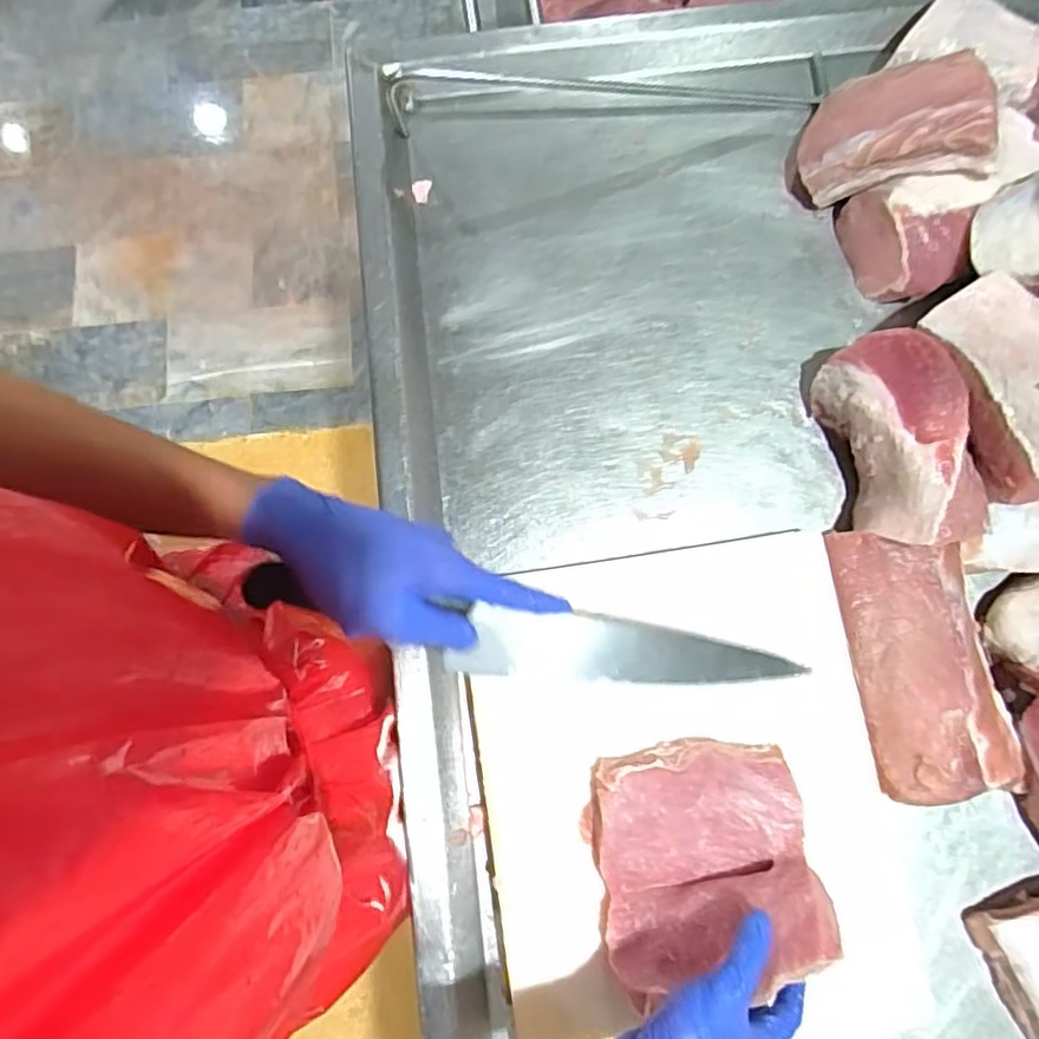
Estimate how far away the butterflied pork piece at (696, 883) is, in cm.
50.1
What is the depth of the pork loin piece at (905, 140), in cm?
61.4
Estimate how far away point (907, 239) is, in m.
0.588
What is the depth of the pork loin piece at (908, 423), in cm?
57.6
